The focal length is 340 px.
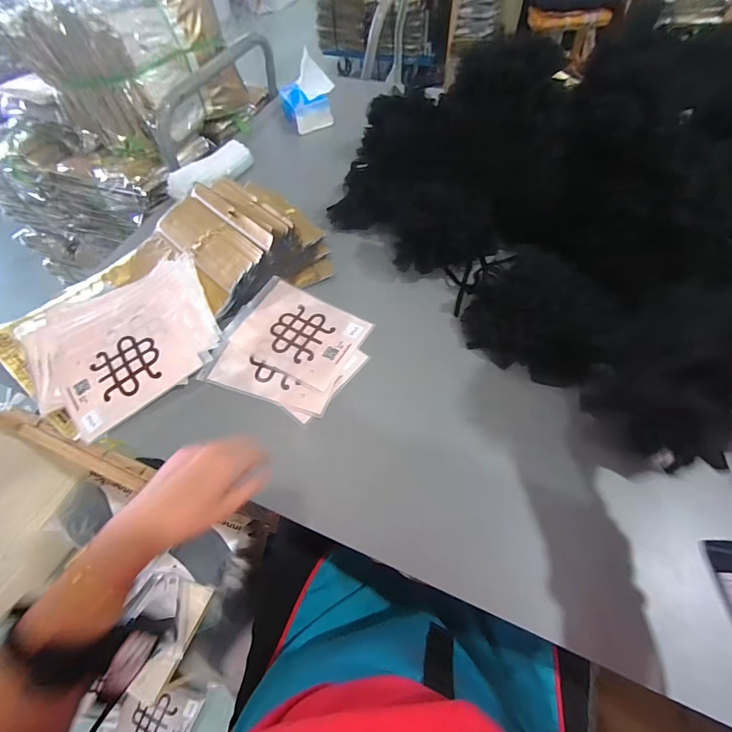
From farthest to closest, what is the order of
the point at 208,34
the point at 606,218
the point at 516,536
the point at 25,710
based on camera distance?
the point at 208,34 → the point at 606,218 → the point at 516,536 → the point at 25,710

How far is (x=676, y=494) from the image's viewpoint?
424 millimetres

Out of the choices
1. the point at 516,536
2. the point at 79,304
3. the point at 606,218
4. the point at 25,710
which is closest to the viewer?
the point at 25,710

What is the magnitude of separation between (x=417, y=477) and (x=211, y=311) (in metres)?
0.43

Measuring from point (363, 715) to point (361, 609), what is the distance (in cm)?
26.4

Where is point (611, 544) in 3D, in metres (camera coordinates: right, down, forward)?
(0.296, 0.215, 0.411)

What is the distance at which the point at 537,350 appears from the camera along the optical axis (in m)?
0.49

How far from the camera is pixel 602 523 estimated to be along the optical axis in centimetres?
42.0

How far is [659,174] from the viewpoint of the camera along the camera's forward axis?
0.46 m

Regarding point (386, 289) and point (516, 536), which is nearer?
point (516, 536)

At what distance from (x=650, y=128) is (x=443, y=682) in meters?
0.73

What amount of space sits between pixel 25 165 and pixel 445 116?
1060mm

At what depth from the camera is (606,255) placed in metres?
0.53

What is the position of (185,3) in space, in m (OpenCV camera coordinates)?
(-0.388, -0.782, 0.734)

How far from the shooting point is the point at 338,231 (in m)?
0.71

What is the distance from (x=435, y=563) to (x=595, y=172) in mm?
629

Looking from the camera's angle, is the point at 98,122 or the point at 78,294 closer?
the point at 78,294

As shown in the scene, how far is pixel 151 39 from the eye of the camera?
27.50 inches

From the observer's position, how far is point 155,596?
0.68 m

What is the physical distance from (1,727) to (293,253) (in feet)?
2.10

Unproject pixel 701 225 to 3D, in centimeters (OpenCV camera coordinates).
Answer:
(42.6, -17.9, 43.2)

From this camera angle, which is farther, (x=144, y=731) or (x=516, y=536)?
(x=144, y=731)

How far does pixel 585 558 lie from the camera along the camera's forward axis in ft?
1.33
